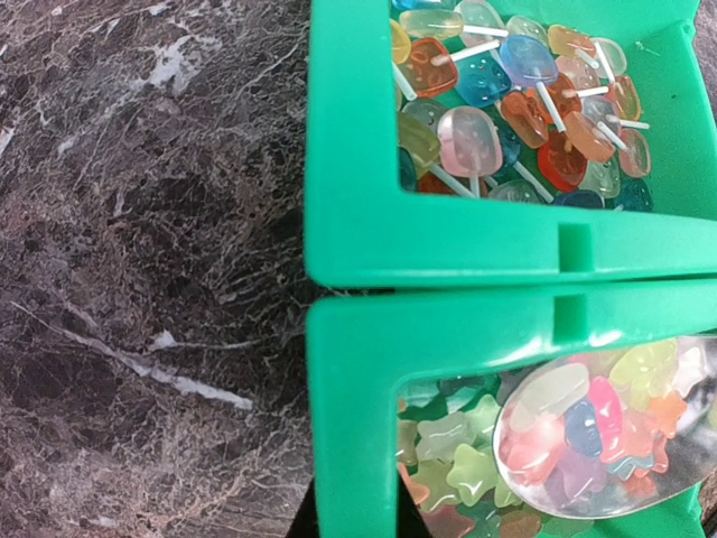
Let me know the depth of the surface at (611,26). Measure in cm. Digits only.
11.9
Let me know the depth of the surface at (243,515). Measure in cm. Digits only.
13.7
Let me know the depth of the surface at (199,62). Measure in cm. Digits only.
13.5
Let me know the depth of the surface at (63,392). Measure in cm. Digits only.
12.6
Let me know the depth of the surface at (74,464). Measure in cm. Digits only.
12.6
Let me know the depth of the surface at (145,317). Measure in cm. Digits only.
13.2
